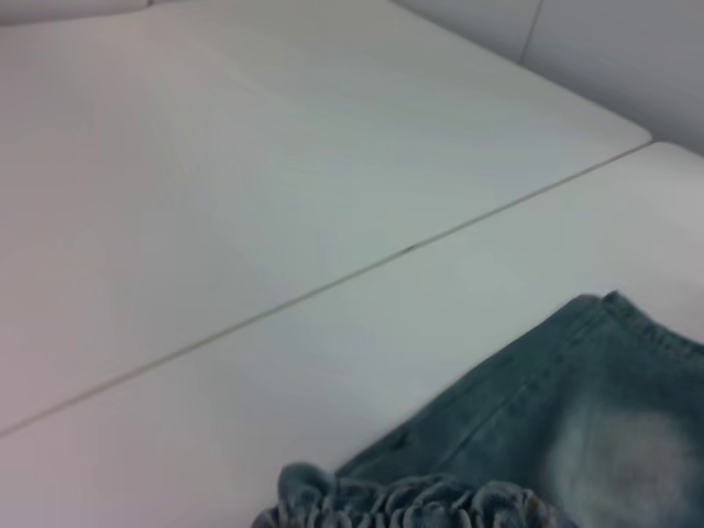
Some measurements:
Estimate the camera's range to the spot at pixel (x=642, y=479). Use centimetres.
Around 41.0 centimeters.

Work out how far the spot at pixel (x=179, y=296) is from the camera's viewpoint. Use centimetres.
The spot at pixel (x=179, y=296) sits about 49.3 centimeters away.

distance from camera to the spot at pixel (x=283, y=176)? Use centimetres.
65.1 centimeters from the camera.

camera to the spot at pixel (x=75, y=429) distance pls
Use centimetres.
39.1 centimeters from the camera.

